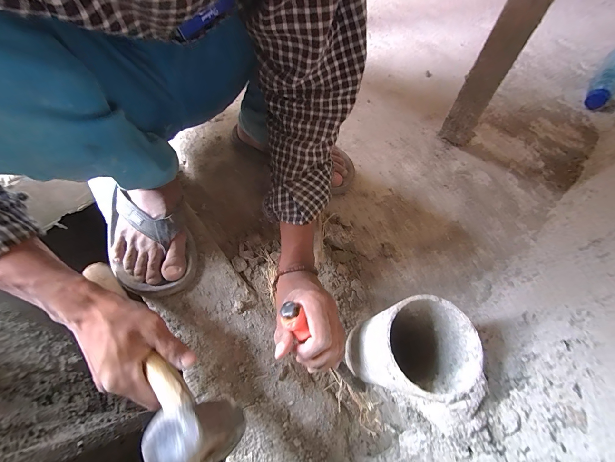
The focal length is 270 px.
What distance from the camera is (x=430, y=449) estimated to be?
28.5 cm

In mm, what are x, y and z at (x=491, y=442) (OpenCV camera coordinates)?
(147, 169, 216)

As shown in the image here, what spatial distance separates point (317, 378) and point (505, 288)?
32.1cm

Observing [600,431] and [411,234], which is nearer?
[600,431]

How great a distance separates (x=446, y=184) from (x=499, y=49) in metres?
0.230

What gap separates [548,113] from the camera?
2.106ft

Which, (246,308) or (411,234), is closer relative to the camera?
(246,308)

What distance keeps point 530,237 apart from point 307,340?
0.448 meters

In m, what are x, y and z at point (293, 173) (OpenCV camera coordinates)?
(-0.018, -0.073, 0.342)

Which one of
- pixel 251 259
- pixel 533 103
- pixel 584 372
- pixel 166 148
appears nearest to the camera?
pixel 584 372

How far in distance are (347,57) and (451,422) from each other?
367 millimetres

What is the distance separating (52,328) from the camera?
59.7 centimetres

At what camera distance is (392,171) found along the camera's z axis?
0.567 meters

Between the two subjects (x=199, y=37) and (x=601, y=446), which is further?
(x=199, y=37)

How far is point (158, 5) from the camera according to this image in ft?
0.546

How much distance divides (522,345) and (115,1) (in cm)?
43.7

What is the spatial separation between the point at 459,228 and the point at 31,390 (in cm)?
84.7

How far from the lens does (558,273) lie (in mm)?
339

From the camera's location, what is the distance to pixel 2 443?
1.256 ft

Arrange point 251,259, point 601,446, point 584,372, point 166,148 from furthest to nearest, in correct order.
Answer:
point 251,259 > point 166,148 > point 584,372 > point 601,446

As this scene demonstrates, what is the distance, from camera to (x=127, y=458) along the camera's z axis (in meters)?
0.570

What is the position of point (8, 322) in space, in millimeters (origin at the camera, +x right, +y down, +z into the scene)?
(-583, 178, 526)

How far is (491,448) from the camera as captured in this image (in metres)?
0.214
